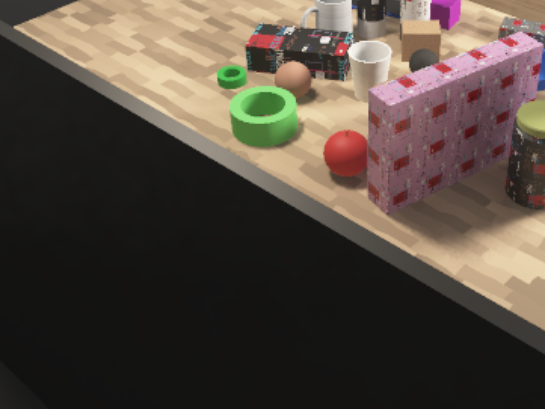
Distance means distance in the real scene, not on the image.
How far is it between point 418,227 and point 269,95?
38.2 centimetres

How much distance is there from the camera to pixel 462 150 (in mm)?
1196

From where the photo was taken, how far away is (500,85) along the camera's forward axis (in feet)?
3.789

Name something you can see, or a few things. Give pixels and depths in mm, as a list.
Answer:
- cup [369, 70]: 1360 mm
- box [527, 27]: 1525 mm
- block [446, 9]: 1571 mm

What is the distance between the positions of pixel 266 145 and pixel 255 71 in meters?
0.238

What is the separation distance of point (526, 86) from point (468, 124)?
11.9 centimetres

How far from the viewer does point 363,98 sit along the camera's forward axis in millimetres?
1414

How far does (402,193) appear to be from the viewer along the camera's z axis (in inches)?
46.39

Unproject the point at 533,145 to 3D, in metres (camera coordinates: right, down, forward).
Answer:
(0.371, -0.082, 1.094)

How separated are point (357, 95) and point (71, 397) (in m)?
0.850

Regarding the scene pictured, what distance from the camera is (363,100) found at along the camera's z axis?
55.79 inches

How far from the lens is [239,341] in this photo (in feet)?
3.246

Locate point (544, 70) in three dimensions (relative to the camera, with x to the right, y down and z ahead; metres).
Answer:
(0.519, -0.255, 1.456)

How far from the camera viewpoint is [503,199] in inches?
47.07

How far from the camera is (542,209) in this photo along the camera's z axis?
1170mm
